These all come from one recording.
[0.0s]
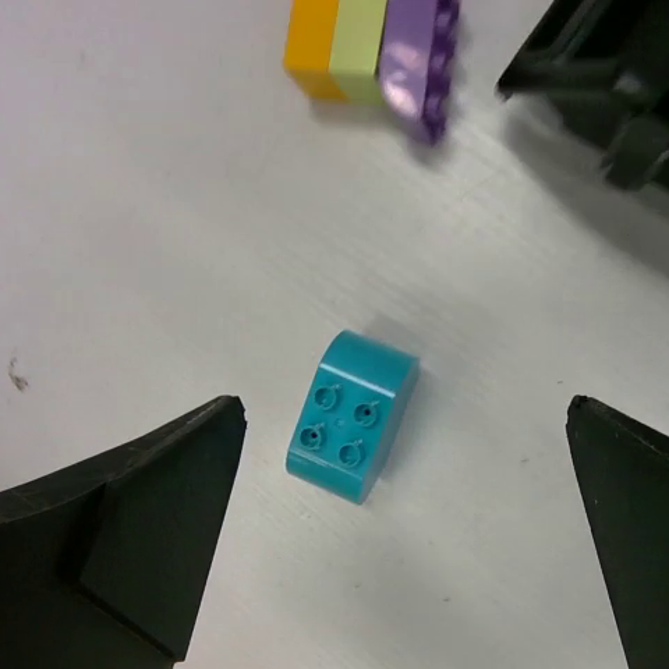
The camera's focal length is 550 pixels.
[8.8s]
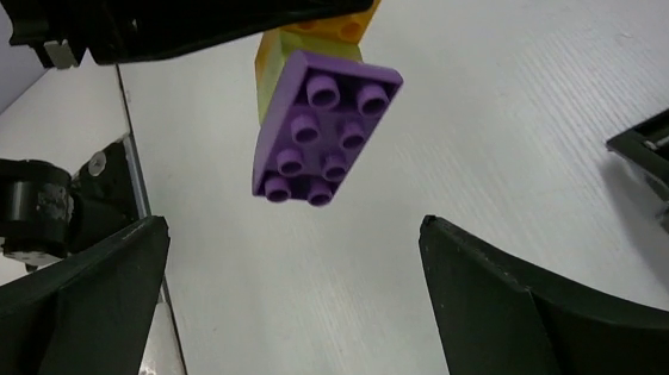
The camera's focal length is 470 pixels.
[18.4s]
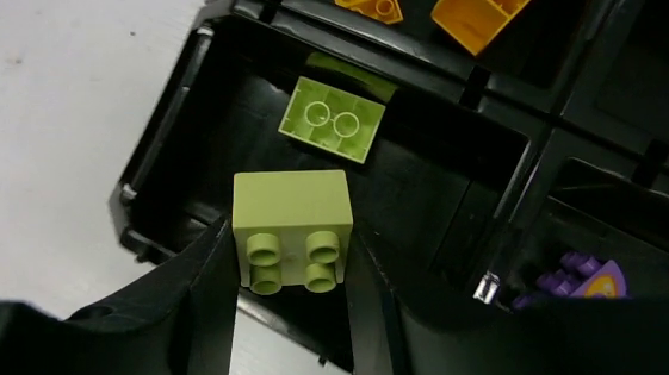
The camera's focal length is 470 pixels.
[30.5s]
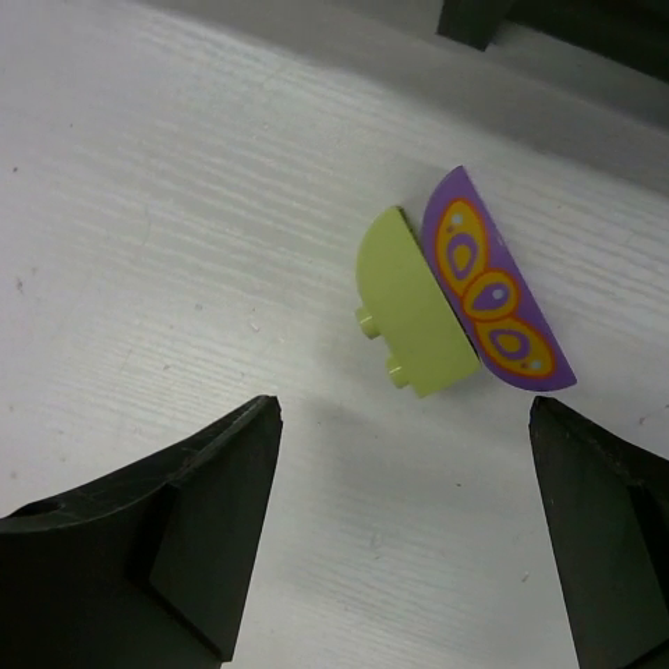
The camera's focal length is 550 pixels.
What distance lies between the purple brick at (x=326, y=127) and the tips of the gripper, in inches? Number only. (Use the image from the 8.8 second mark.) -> 1.3
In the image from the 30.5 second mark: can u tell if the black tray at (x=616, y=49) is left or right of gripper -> right
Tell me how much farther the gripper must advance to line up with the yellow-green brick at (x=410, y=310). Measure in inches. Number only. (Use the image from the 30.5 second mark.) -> 0.8
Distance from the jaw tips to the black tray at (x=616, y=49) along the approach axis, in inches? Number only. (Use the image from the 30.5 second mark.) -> 2.6
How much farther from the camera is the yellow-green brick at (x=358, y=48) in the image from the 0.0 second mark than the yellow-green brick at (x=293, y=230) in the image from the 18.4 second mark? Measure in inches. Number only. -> 3.0
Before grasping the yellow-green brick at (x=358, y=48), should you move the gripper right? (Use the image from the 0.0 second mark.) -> no
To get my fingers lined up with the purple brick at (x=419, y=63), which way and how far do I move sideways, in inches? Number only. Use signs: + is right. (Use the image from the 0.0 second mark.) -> 0.2
